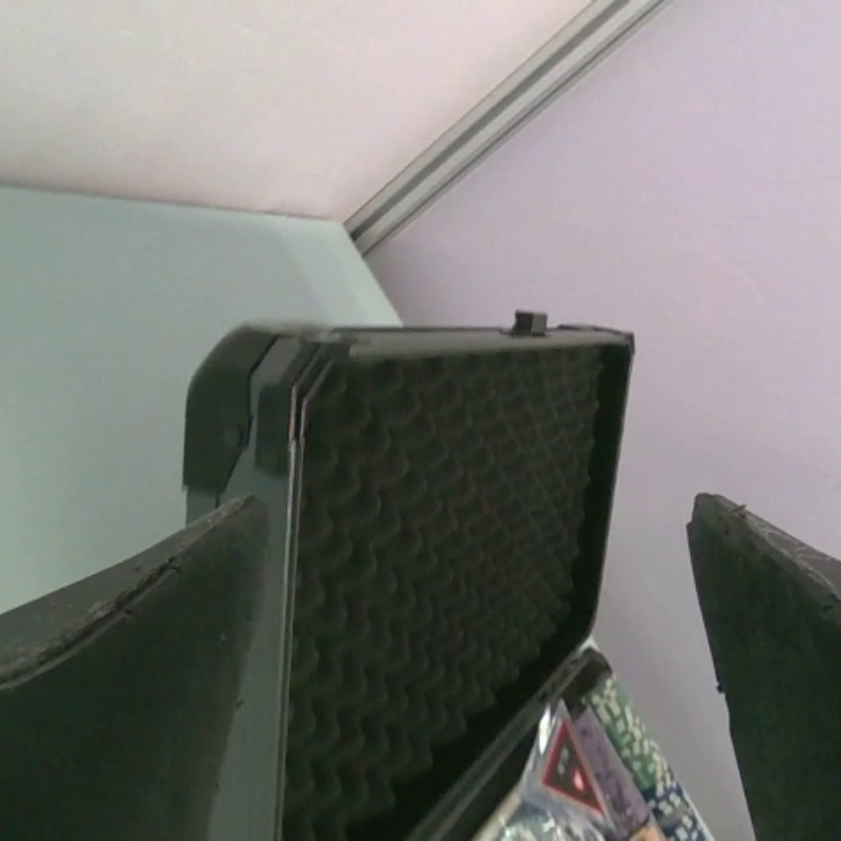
**Distance between end-effector fingertips and the case seen at 417,442? [inches]**
5.5 in

